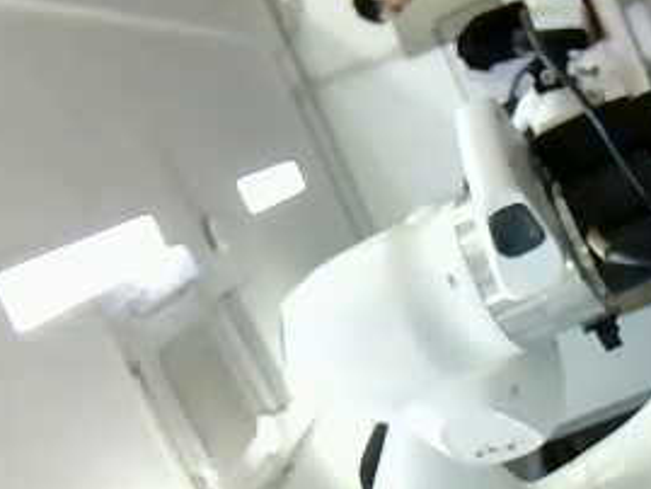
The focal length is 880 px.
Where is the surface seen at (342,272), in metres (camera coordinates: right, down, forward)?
(0.009, 0.014, 0.464)

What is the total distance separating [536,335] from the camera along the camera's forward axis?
16.68 inches

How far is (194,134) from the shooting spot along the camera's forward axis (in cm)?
434.6

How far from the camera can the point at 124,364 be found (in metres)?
2.881

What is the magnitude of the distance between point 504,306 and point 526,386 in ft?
0.212

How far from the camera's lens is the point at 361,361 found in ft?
1.486

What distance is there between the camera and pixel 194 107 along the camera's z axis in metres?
4.485

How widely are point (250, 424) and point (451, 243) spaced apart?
3.061m

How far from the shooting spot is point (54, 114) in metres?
3.229

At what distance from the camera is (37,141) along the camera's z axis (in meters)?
3.040

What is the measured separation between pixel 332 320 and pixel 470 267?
0.265ft

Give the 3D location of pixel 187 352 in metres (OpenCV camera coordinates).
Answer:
(-0.517, 0.394, 3.255)

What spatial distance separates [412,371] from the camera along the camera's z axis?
447 mm

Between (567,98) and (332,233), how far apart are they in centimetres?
510.5

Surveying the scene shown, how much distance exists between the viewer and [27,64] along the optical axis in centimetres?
321.6

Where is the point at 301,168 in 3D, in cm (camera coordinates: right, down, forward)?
(-15.8, -47.8, 556.2)

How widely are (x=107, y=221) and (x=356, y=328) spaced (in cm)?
290.3
